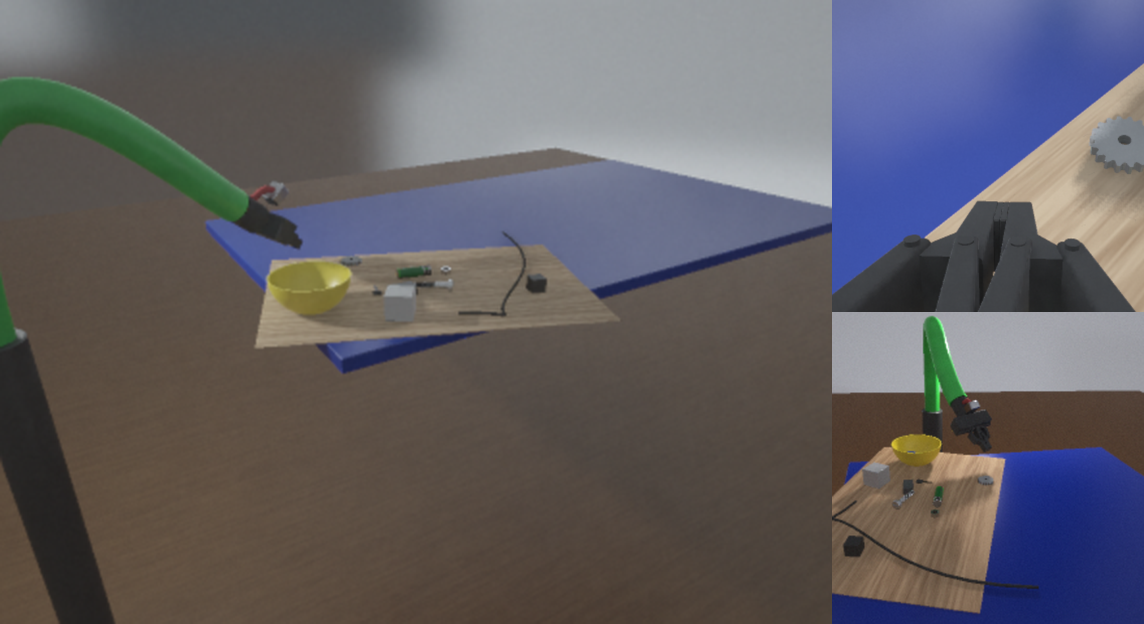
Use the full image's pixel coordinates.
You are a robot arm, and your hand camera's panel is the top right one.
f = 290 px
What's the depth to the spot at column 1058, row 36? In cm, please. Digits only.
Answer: 30.0
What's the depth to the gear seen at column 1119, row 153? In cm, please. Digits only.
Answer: 18.4
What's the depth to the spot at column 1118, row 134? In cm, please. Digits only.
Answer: 19.4
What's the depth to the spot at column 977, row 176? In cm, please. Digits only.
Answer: 20.6
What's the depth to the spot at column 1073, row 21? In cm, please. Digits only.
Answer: 31.4
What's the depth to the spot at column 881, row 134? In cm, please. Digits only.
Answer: 25.1
